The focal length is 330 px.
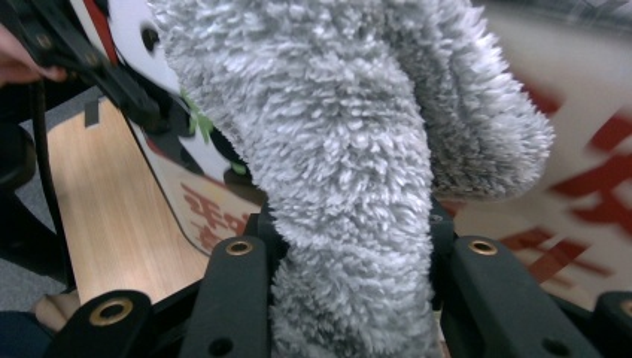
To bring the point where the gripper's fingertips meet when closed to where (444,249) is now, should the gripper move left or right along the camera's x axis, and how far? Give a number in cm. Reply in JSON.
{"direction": "right", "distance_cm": 2.2}

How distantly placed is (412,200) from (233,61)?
4.7cm

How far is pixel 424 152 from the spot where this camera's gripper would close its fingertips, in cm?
4.4

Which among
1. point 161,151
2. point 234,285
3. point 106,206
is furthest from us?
point 106,206

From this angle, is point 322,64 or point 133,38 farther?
point 133,38

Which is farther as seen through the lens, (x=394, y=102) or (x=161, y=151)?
(x=161, y=151)

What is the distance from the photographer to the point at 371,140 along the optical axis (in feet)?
0.218

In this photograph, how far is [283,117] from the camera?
0.067m

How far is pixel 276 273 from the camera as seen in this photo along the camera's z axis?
3.00 inches

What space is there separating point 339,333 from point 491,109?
0.060 meters

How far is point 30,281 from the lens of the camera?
1045 millimetres

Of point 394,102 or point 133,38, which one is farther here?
point 133,38

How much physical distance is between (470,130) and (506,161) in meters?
0.014

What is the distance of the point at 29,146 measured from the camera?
0.346 m

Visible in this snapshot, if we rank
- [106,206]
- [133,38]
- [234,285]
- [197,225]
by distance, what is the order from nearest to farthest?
[234,285] < [133,38] < [197,225] < [106,206]

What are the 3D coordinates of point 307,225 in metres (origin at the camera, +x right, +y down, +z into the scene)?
(-0.002, 0.010, 0.071)

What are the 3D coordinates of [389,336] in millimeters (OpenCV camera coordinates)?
(16, 33, 68)

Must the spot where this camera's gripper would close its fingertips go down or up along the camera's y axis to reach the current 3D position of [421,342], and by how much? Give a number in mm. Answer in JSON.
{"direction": "down", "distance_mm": 29}

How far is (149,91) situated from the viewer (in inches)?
7.47

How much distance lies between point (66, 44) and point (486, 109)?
21.0 cm

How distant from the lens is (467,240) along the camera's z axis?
0.246ft

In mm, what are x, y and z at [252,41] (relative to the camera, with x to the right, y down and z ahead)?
(-12, -27, 64)

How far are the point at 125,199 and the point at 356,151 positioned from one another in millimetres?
425

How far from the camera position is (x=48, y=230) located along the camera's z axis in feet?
1.454

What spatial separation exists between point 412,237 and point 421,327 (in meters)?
0.020

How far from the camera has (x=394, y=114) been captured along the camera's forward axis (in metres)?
0.067

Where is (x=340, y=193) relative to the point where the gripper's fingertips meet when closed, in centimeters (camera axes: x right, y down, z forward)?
(-0.4, -0.4, -4.4)
